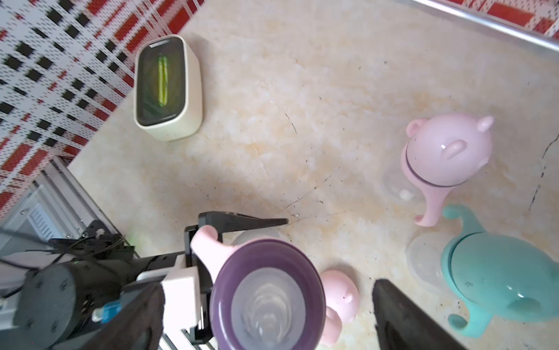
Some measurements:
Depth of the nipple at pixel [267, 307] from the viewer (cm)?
12.0 cm

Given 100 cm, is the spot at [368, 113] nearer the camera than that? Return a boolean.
true

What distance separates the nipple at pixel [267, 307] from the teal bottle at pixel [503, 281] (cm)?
20.7 cm

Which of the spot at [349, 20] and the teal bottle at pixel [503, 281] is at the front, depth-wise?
the teal bottle at pixel [503, 281]

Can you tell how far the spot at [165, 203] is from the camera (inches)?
18.2 in

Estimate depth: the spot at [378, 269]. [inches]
14.9 in

